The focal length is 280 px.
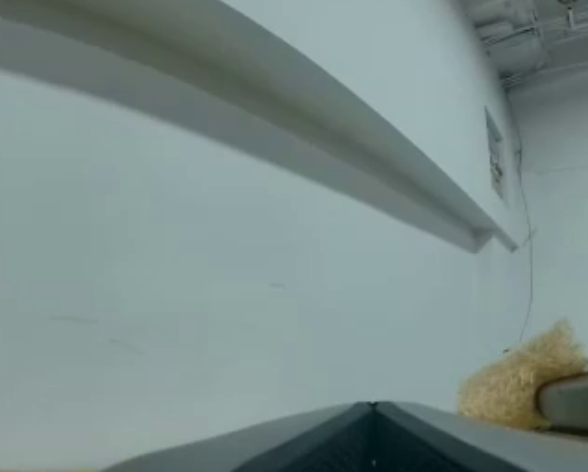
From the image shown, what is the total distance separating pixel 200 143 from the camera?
506 millimetres

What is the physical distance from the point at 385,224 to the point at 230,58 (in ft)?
1.925

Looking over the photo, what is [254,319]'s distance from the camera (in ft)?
1.785

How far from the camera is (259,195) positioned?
0.573 meters

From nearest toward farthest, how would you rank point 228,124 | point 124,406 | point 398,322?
point 124,406 < point 228,124 < point 398,322

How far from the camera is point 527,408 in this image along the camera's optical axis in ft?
0.348

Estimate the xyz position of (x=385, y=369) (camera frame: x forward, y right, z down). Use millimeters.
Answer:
(766, 269, 413)

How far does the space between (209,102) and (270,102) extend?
0.455 feet

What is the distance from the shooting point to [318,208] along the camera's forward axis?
25.94 inches

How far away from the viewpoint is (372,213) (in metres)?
0.770

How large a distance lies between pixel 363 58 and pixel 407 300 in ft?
2.380

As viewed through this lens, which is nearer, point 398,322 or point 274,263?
point 274,263

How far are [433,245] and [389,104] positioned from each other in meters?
0.592

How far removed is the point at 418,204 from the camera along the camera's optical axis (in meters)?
0.929

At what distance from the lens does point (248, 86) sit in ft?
1.840

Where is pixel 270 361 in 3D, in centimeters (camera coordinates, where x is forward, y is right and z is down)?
(55.4, -5.5, 25.9)

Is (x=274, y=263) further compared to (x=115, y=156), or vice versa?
(x=274, y=263)

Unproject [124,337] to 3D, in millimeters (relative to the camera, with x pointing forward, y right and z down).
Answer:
(407, -270, 151)

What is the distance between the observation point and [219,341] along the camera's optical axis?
1.633 feet

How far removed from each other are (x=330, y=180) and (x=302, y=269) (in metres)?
0.232

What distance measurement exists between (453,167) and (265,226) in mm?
687

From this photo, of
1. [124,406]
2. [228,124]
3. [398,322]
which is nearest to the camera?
[124,406]
